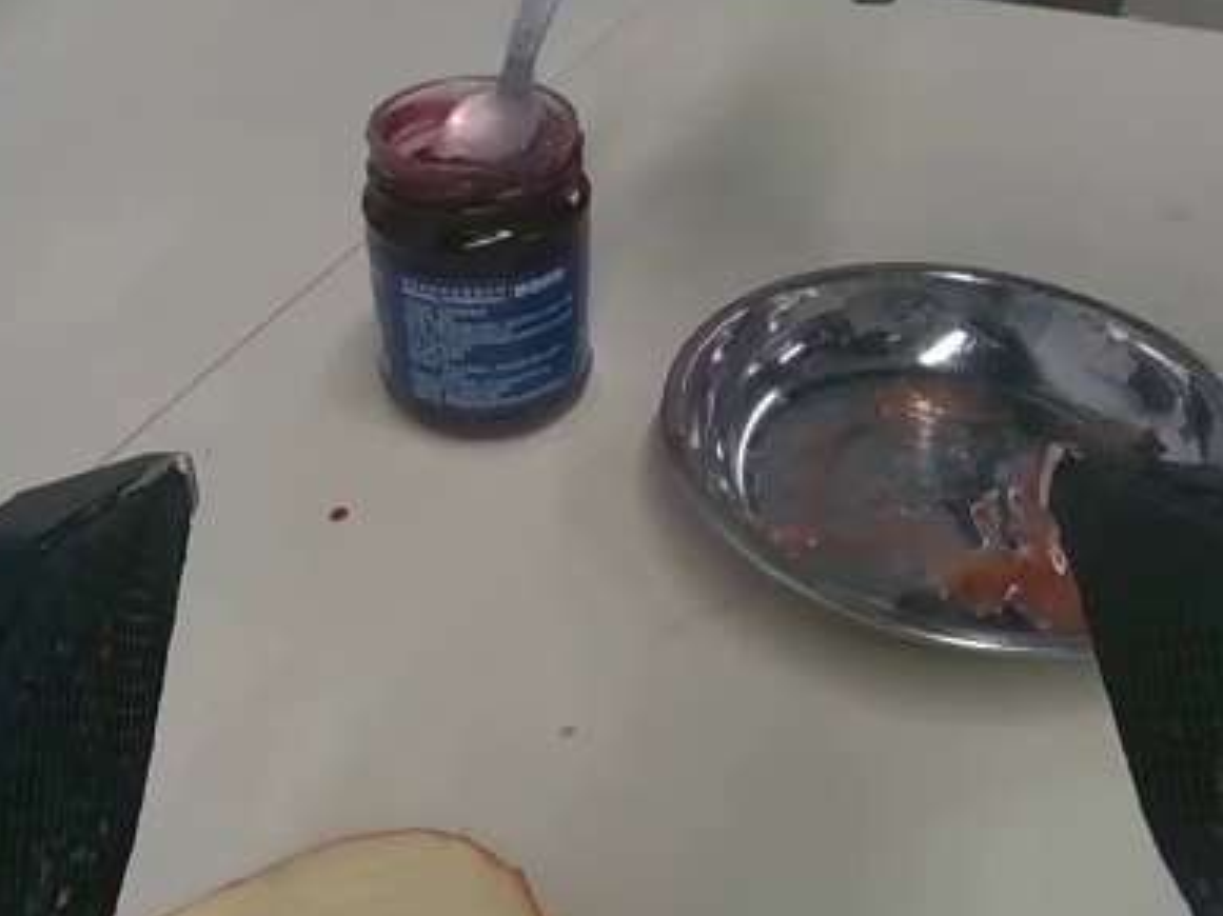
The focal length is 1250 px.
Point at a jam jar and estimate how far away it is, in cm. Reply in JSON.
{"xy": [475, 244], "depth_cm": 28.8}
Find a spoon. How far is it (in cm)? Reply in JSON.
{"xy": [497, 121], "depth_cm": 29.6}
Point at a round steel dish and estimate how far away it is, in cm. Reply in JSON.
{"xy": [870, 421], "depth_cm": 31.9}
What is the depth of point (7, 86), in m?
0.516
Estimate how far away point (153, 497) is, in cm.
9.1
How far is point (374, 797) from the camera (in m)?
0.238
